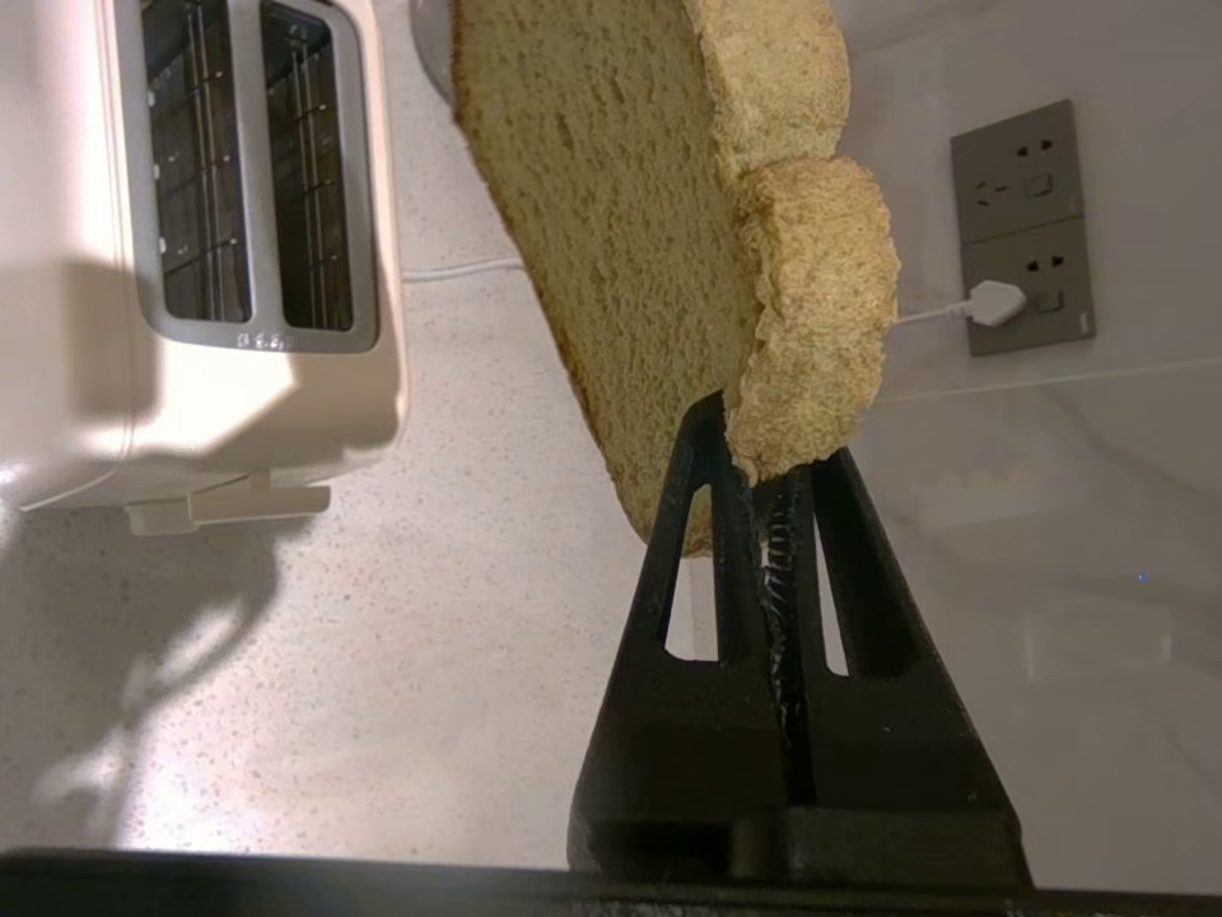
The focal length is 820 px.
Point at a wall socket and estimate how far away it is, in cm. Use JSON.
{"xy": [1018, 186], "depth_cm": 59.0}
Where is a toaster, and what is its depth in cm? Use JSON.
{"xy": [169, 157], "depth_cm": 28.3}
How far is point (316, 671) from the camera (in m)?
0.479
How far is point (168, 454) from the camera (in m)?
0.285
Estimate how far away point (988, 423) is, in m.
0.604
